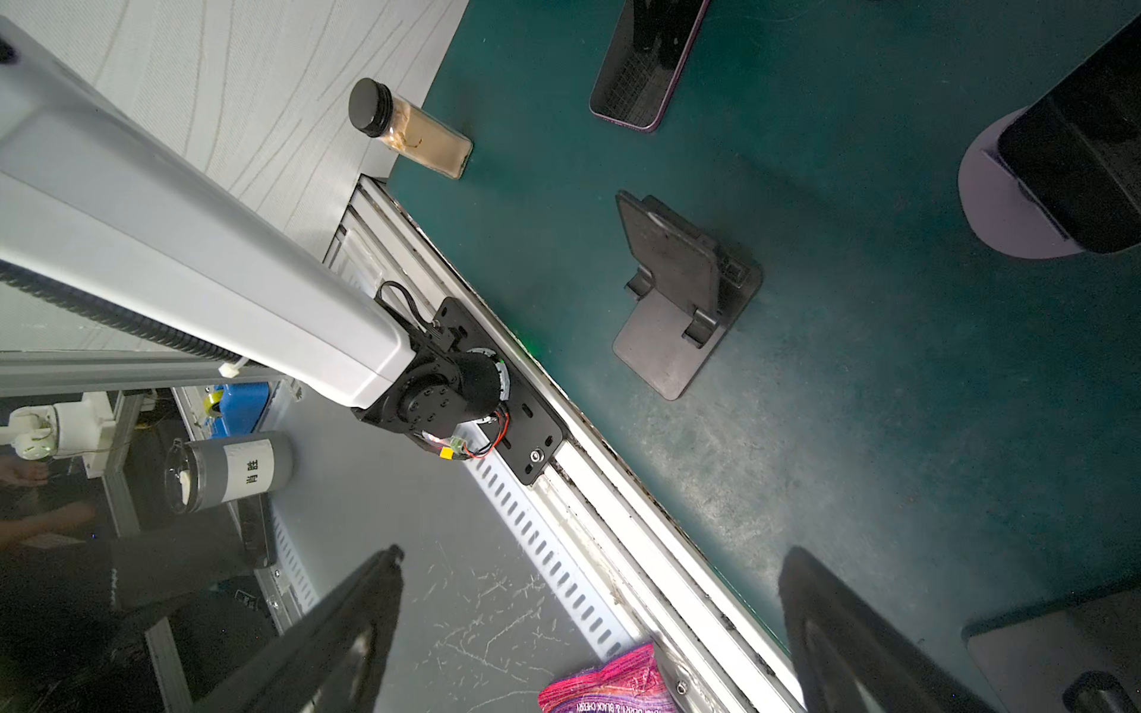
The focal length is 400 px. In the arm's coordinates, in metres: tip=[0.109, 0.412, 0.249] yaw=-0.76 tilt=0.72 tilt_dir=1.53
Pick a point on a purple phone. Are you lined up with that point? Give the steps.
Purple phone: at (655, 33)
Going straight down, the gripper lands at: (742, 437)
Error right in the picture ≈ -0.063 m
Error up in the picture ≈ 0.309 m
Picture right, in the arm's axes = (cos(yaw), sin(yaw)) = (cos(-0.76), sin(-0.76)) = (0.725, -0.689)
Picture up, in the arm's axes = (-sin(yaw), cos(yaw)) = (0.689, 0.725)
Move = error right · picture right + error up · picture up = -0.063 · (0.725, -0.689) + 0.309 · (0.689, 0.725) = (0.167, 0.267) m
Target = tip + move = (0.109, 0.412) + (0.167, 0.267) = (0.276, 0.679) m
Length of the move = √(0.167² + 0.267²) = 0.315 m
Lined up (within 0.02 m)? 0.315 ≥ 0.02, so no
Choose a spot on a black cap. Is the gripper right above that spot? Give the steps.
Black cap: at (370, 100)
Going straight down, the gripper lands at: (742, 437)
Error right in the picture ≈ -0.281 m
Error up in the picture ≈ 0.260 m
Picture right, in the arm's axes = (cos(yaw), sin(yaw)) = (cos(-0.76), sin(-0.76)) = (0.725, -0.689)
Picture up, in the arm's axes = (-sin(yaw), cos(yaw)) = (0.689, 0.725)
Move = error right · picture right + error up · picture up = -0.281 · (0.725, -0.689) + 0.260 · (0.689, 0.725) = (-0.025, 0.382) m
Target = tip + move = (0.109, 0.412) + (-0.025, 0.382) = (0.084, 0.794) m
Length of the move = √((-0.025)² + 0.382²) = 0.383 m
Lined up (within 0.02 m)? 0.383 ≥ 0.02, so no
